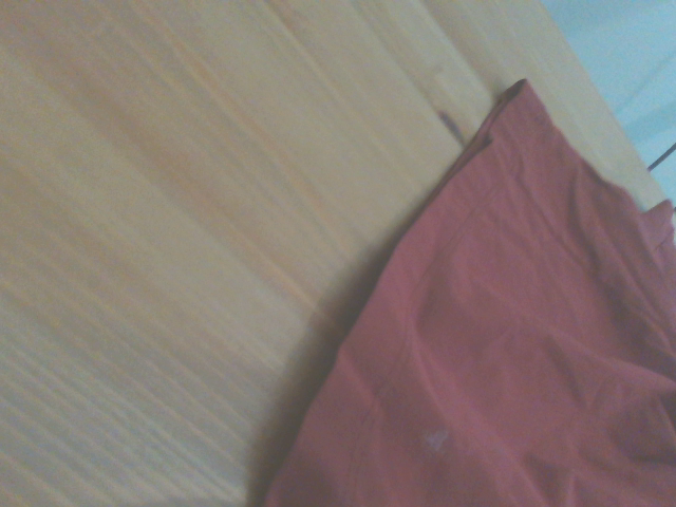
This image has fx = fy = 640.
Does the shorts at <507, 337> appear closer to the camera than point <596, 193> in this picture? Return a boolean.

true

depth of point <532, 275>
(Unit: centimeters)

30.6 centimeters

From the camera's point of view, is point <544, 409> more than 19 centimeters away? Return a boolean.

true

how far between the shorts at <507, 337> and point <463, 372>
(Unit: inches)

1.4 inches

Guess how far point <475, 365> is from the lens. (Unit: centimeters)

25.4 centimeters

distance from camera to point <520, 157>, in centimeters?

32.4 centimeters

